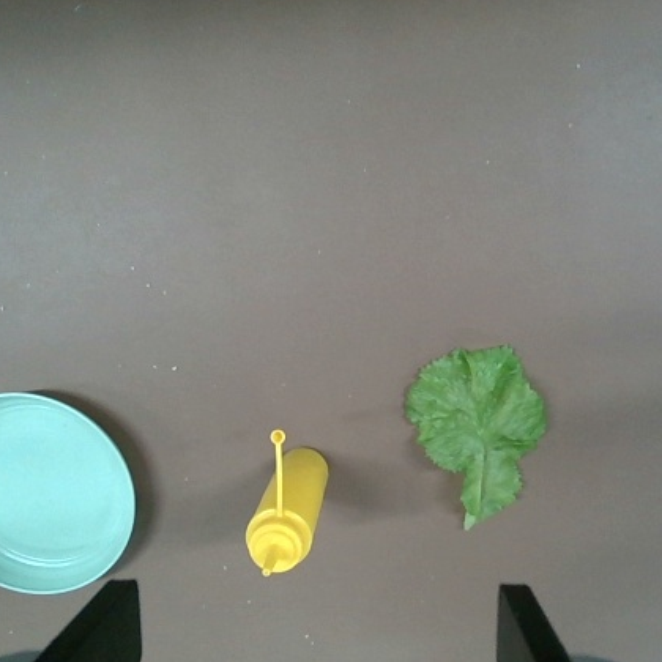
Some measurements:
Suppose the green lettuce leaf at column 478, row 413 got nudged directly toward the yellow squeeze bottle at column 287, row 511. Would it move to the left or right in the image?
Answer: Left
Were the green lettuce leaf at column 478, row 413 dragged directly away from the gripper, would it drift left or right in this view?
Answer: Right
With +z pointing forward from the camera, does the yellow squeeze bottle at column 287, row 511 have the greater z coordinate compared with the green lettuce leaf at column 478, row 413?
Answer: No
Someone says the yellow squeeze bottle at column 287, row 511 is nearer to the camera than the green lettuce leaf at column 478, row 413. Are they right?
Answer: Yes
